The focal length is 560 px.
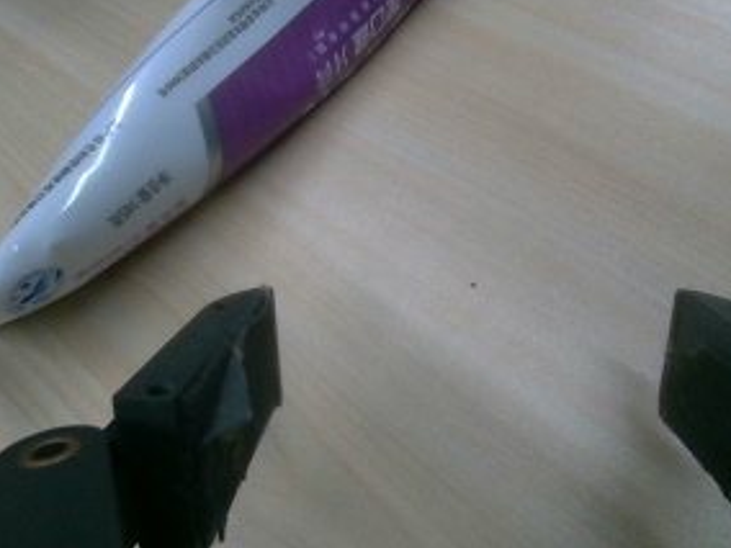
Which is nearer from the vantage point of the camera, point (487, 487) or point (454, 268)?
point (487, 487)

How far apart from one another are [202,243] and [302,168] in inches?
1.32

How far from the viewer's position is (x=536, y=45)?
0.159 m

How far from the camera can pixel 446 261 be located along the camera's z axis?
13.7 centimetres

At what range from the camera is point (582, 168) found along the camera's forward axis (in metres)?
0.140

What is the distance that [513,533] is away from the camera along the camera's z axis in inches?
4.31

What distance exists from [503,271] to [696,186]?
5.3 centimetres

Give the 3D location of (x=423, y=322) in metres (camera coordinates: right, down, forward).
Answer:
(0.014, 0.012, 0.132)

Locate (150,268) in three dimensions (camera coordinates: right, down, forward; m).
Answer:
(-0.056, -0.001, 0.153)

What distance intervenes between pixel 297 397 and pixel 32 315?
0.077 meters

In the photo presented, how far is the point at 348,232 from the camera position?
5.73 inches

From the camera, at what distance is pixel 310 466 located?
123mm

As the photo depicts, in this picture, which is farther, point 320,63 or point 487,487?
point 320,63

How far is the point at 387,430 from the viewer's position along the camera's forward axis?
4.85 inches

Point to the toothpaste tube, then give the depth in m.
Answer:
[222,96], 0.134 m

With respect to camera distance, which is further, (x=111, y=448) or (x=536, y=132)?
(x=536, y=132)

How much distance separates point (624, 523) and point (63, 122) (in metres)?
0.190

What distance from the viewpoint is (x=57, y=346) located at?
149 millimetres
